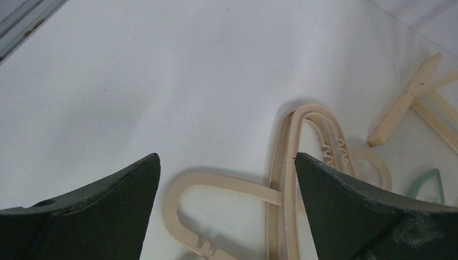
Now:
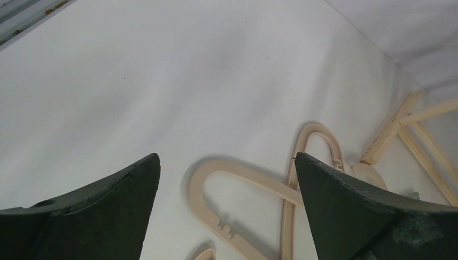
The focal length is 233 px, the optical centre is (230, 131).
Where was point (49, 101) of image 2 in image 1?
[33, 124]
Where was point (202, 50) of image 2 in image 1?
[181, 48]
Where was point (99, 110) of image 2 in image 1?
[82, 126]
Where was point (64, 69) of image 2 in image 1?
[44, 90]
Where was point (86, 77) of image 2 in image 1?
[66, 95]
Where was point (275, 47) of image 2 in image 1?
[262, 31]
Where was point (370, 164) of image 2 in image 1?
[378, 145]
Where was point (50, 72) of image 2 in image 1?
[31, 96]
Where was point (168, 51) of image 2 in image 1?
[146, 55]
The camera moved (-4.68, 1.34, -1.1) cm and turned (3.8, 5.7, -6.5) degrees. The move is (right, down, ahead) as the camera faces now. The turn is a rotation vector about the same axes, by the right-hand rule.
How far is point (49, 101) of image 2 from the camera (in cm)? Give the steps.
Match in image 1: (33, 124)
Lens distortion: small
With the camera's turn undone = (33, 124) rotated by (-3.8, -5.7, 6.5) degrees = (-8, 114)
Disparity in x = -8 - 49 = -57 px
Pixels from centre = -8 - 230 = -238 px
Depth = (focal length * move right - pixels from centre * move ahead) / disparity = (233 * (-4.68) - (-238) * (-1.1)) / (-57) = (-1090.44 - 261.8) / (-57) = -1352.24 / (-57) = 23.7 cm
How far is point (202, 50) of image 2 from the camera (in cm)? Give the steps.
Match in image 1: (181, 48)
Lens distortion: small
With the camera's turn undone = (181, 48) rotated by (-3.8, -5.7, 6.5) degrees = (167, 57)
Disparity in x = 167 - 202 = -35 px
Pixels from centre = 167 - 230 = -63 px
Depth = (focal length * move right - pixels from centre * move ahead) / disparity = (233 * (-4.68) - (-63) * (-1.1)) / (-35) = (-1090.44 - 69.3) / (-35) = -1159.74 / (-35) = 33.1 cm
